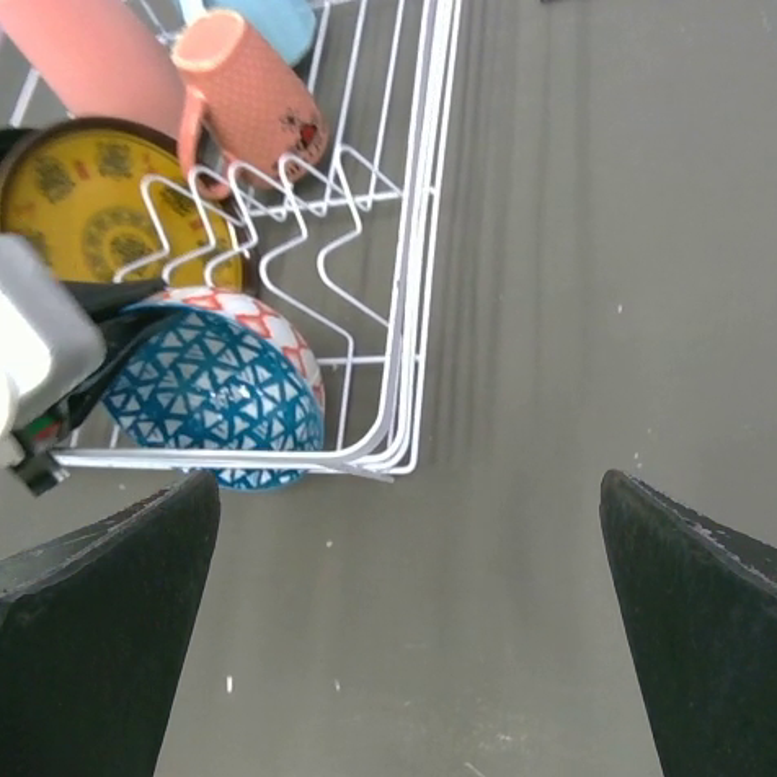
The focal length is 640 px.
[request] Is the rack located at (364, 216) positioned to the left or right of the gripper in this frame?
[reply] Left
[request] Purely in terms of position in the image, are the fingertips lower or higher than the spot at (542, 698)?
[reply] Higher
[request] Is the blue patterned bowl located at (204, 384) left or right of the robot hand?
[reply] Left
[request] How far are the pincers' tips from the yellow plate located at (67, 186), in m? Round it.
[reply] 0.30 metres
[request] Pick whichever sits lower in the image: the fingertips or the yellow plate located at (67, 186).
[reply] The fingertips
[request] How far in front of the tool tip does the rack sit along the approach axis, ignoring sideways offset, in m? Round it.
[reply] 0.28 metres
